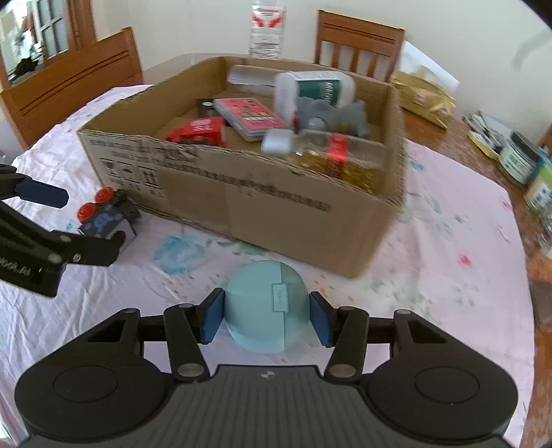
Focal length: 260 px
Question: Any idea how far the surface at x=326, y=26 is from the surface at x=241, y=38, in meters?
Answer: About 0.460 m apart.

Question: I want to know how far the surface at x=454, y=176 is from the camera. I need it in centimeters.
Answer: Depth: 26.2 cm.

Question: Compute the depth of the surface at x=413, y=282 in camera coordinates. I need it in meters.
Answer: 0.174 m from the camera.

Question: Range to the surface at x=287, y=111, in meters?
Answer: Depth: 0.252 m.

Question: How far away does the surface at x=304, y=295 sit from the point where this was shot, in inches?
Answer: I'd estimate 5.3 in.

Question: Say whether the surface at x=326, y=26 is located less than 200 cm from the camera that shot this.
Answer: Yes.

